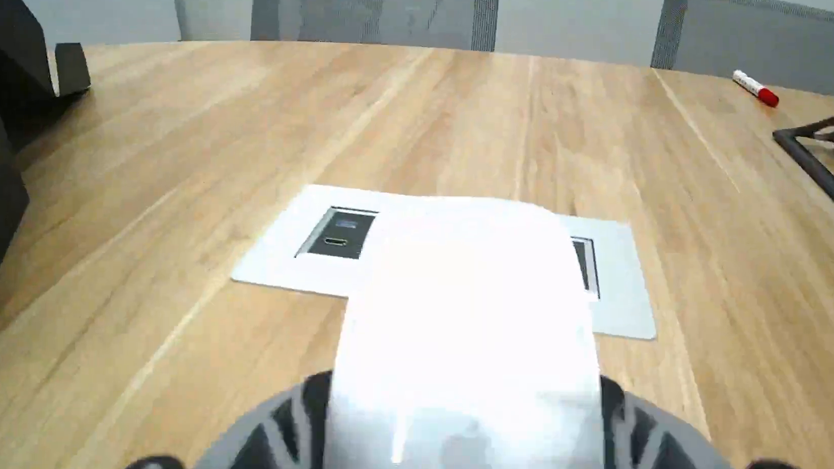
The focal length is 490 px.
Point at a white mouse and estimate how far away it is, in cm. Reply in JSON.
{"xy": [463, 420], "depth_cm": 9.5}
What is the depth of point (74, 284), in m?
0.270
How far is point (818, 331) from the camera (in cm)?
27.3
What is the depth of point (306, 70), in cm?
64.5
